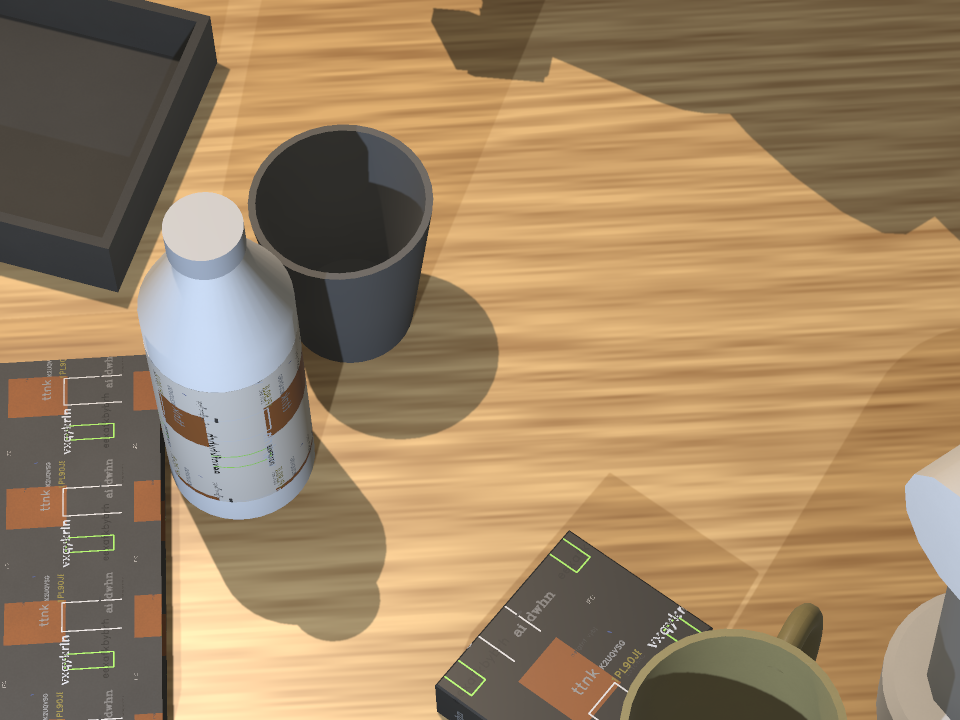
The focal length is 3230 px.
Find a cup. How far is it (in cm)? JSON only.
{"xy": [346, 227], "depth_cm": 135.6}
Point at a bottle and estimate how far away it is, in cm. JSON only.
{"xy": [226, 363], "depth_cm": 120.9}
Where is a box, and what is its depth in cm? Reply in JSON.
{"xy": [564, 642], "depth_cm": 125.4}
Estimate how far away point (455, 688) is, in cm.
124.5
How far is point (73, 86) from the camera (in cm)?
142.2
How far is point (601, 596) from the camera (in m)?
1.264
